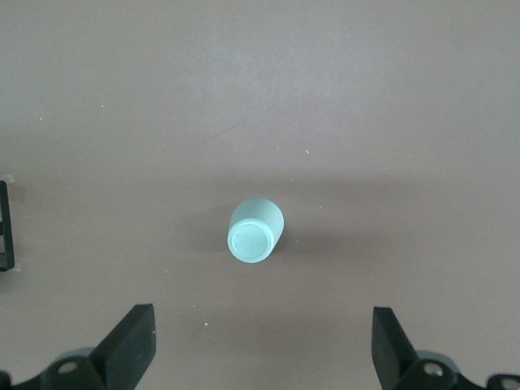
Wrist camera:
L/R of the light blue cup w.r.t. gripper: left
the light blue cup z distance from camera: 44.8 centimeters
